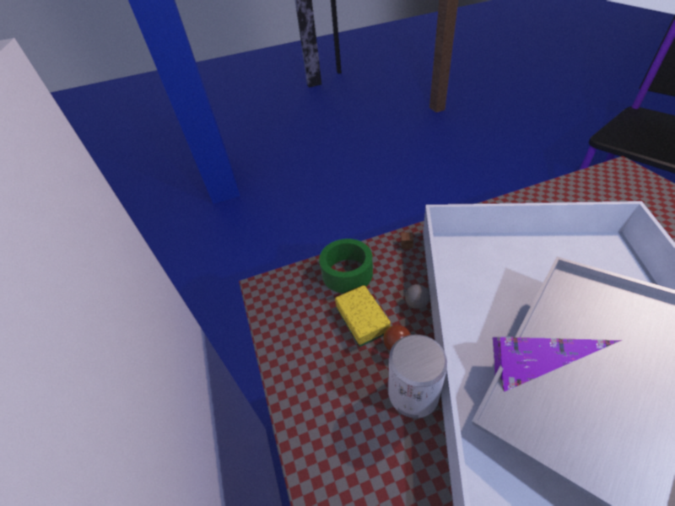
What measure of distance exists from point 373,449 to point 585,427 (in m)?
0.265

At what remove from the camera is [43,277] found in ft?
1.035

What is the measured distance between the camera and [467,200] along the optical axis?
2.014 metres

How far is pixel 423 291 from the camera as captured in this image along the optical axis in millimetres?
632

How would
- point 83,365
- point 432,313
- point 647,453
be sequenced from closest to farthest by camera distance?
point 83,365
point 647,453
point 432,313

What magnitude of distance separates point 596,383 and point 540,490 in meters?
0.151

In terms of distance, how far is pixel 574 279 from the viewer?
1.863 ft

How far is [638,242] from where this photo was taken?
692 mm

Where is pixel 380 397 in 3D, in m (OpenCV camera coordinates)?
(0.064, 0.218, 0.550)

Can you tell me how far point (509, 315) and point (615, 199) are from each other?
43.9 cm

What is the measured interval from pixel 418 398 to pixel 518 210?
44.9cm

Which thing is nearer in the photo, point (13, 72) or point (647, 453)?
point (13, 72)

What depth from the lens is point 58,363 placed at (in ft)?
0.981

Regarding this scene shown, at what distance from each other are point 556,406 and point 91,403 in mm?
524

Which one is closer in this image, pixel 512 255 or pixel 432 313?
pixel 432 313

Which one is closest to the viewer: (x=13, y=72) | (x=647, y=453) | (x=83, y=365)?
(x=83, y=365)

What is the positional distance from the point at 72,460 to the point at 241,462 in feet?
1.917

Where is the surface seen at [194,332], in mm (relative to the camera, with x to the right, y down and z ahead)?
(-293, 163, 746)

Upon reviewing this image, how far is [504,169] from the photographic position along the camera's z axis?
85.91 inches

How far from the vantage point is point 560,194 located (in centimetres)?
84.2

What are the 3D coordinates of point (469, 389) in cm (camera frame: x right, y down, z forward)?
(19.7, 20.3, 54.4)

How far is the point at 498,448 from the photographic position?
486mm

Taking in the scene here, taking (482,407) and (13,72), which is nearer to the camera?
(13,72)
